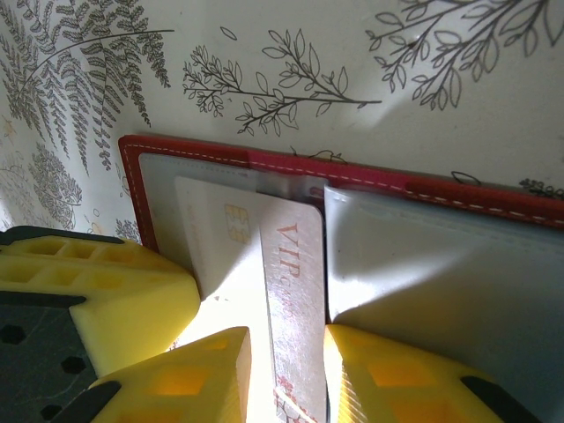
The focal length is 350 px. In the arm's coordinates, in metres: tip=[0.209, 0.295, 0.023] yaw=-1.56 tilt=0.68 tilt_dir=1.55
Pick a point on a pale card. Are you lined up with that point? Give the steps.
Pale card: at (225, 251)
Going straight down, the gripper lands at: (308, 323)
Error right in the image: about -0.032 m
Error up in the image: about 0.014 m
Image right, in the arm's axes = (cos(yaw), sin(yaw)) = (cos(-1.56), sin(-1.56)) = (0.011, -1.000)
Image up, in the arm's axes = (-sin(yaw), cos(yaw)) = (1.000, 0.011)
Move = error right * image right + error up * image up = -0.032 * (0.011, -1.000) + 0.014 * (1.000, 0.011) = (0.014, 0.032) m
New position = tip + move = (0.209, 0.295) + (0.014, 0.032) = (0.223, 0.327) m
Length of the move = sqrt(0.014^2 + 0.032^2) = 0.035 m
Lined up (within 0.02 m)? 0.035 >= 0.02, so no
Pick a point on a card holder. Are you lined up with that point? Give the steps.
Card holder: at (441, 189)
Going straight down, the gripper lands at: (308, 323)
Error right in the image: about 0.029 m
Error up in the image: about 0.048 m
Image right, in the arm's axes = (cos(yaw), sin(yaw)) = (cos(-1.56), sin(-1.56)) = (0.011, -1.000)
Image up, in the arm's axes = (-sin(yaw), cos(yaw)) = (1.000, 0.011)
Move = error right * image right + error up * image up = 0.029 * (0.011, -1.000) + 0.048 * (1.000, 0.011) = (0.048, -0.028) m
New position = tip + move = (0.209, 0.295) + (0.048, -0.028) = (0.257, 0.267) m
Length of the move = sqrt(0.048^2 + (-0.028)^2) = 0.056 m
Lined up (within 0.02 m)? 0.056 >= 0.02, so no
